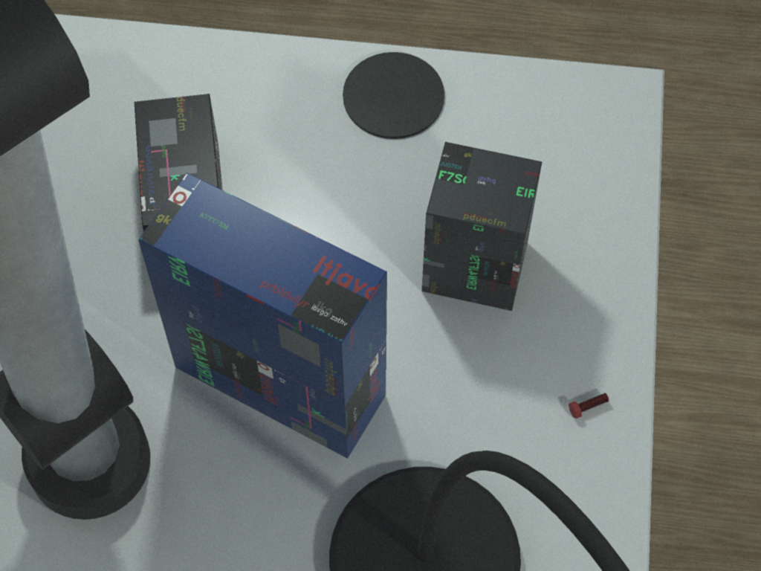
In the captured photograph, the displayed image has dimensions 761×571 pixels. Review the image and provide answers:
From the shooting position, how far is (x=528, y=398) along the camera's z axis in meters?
1.220

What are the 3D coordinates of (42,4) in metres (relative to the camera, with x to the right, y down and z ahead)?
(-0.133, -0.110, 0.593)

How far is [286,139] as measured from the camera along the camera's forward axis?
1.334 meters

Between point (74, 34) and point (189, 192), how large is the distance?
39.5cm

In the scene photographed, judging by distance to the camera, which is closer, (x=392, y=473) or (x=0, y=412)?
(x=0, y=412)

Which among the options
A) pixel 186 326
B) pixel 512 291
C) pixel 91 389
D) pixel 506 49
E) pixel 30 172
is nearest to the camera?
pixel 30 172

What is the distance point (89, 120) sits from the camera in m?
1.343

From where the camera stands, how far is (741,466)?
1.984m

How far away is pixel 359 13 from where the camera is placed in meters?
2.321

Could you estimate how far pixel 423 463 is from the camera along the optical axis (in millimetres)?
1195

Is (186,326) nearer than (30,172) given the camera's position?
No

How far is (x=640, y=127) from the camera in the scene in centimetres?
134.0

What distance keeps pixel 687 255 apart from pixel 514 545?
1.064m

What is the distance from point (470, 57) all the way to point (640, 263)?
25.3 centimetres

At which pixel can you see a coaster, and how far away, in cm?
(393,95), 135.0 cm

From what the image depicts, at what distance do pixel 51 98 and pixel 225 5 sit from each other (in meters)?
1.760

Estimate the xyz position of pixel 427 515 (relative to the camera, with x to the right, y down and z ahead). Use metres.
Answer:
(0.032, 0.158, 1.037)

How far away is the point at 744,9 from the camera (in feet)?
7.631
